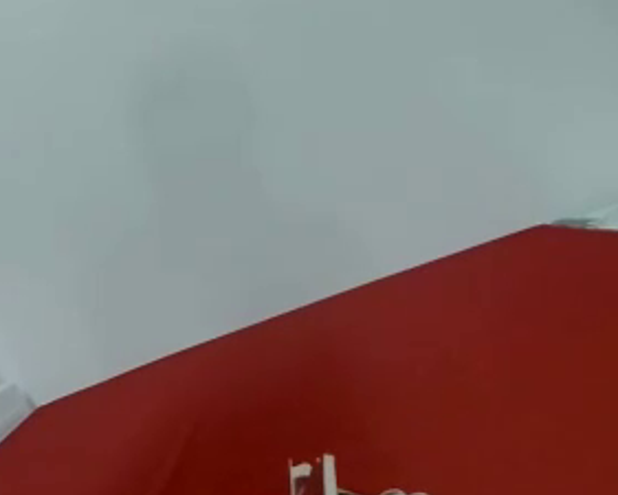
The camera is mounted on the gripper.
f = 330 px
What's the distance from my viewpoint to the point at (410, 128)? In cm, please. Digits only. 56.6
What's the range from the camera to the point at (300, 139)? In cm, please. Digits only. 56.5
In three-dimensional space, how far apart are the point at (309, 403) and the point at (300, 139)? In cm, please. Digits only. 43.5
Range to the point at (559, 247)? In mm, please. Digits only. 423
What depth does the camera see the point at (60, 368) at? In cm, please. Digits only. 58.2
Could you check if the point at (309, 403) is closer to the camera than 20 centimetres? no
